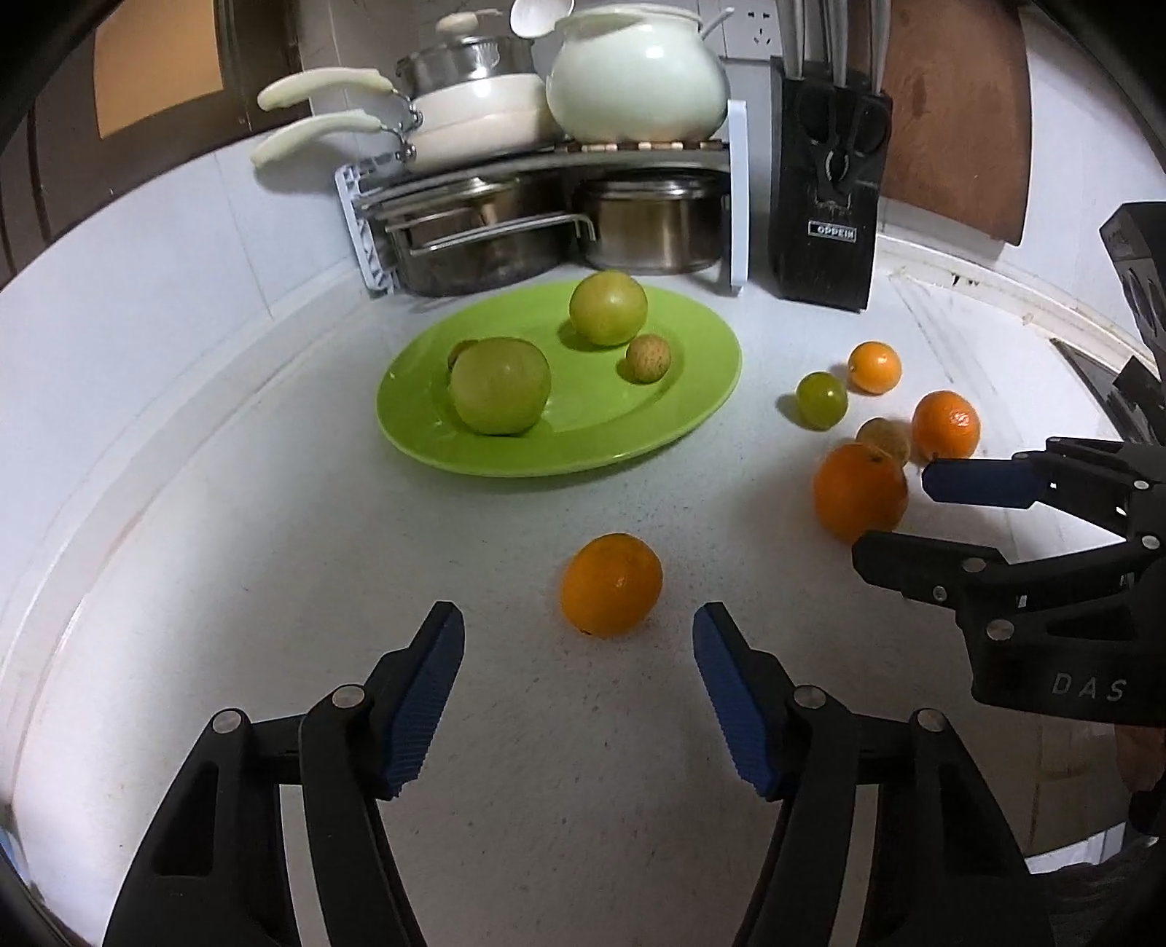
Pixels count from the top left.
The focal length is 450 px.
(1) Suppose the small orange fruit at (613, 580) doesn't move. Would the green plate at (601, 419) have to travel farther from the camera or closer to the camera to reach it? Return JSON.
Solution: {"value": "closer"}
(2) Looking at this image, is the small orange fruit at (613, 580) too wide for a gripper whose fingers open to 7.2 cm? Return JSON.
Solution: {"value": false}
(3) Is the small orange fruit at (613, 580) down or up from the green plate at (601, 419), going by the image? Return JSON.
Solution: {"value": "down"}
